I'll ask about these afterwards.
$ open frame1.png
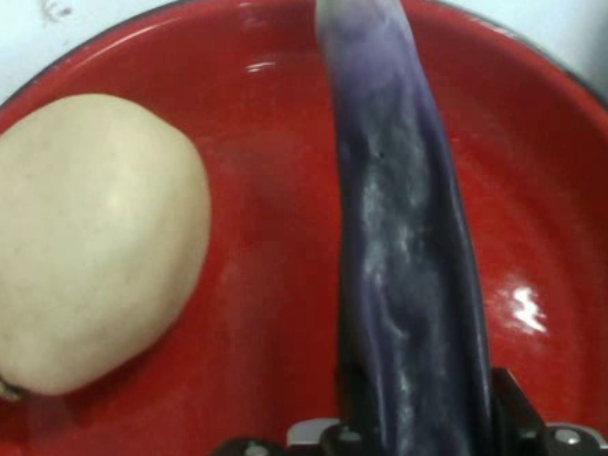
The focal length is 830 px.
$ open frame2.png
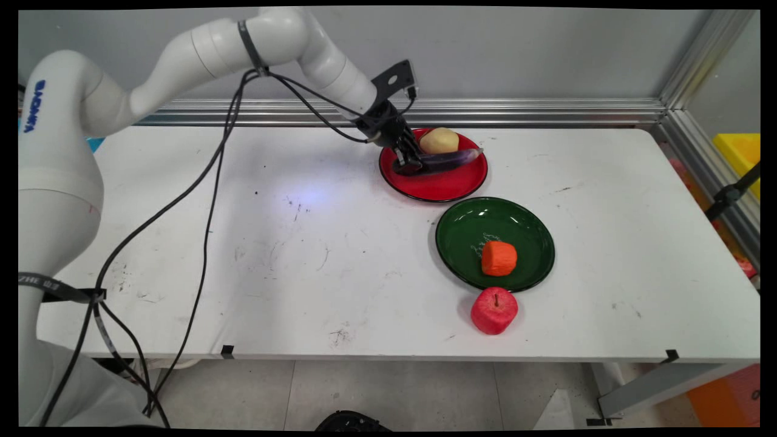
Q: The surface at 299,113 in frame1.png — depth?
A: 0.298 metres
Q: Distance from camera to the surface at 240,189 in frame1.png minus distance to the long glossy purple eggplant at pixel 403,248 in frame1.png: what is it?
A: 0.117 metres
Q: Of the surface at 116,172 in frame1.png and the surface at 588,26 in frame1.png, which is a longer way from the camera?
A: the surface at 588,26 in frame1.png
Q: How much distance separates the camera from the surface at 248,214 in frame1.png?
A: 0.288 metres
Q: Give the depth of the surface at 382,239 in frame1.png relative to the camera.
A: 0.175 metres
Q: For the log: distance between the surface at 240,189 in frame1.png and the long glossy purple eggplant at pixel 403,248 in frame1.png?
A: 0.126 metres
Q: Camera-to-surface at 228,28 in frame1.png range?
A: 0.288 metres
